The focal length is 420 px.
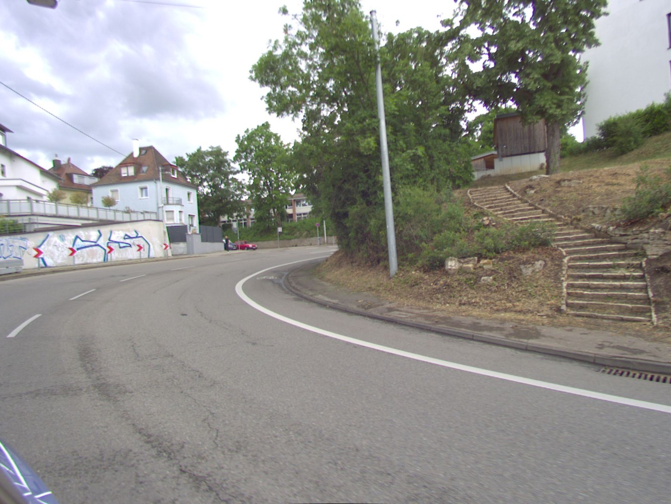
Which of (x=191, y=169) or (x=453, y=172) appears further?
(x=191, y=169)

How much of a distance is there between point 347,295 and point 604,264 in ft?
23.4

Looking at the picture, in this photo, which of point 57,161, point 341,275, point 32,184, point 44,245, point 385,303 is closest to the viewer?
point 385,303

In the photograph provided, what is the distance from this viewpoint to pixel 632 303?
842 cm

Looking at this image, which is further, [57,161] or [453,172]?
[57,161]

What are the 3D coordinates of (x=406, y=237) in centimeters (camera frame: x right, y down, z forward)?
(233, -47, 1377)

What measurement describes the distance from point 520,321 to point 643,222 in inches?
198

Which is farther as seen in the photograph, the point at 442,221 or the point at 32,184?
the point at 32,184

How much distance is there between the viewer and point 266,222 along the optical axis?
218 ft

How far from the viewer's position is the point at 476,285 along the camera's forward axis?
1057 cm

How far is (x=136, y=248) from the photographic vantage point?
31823mm

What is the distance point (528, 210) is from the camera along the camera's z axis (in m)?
14.7

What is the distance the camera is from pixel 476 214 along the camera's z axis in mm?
15337

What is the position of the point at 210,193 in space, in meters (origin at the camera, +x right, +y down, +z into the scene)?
(-21.62, -9.84, 72.86)

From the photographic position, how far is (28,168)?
35.8 meters

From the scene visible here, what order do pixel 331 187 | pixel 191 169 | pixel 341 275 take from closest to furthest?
pixel 341 275
pixel 331 187
pixel 191 169

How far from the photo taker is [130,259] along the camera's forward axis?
3592cm

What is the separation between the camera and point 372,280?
14303 millimetres

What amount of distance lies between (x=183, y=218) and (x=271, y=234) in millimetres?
19314

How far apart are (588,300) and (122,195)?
5101cm

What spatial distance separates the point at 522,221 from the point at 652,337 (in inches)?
284

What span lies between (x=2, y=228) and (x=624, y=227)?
3185cm

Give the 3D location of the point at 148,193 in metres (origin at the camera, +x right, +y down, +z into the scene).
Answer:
(-21.66, -6.53, 48.68)
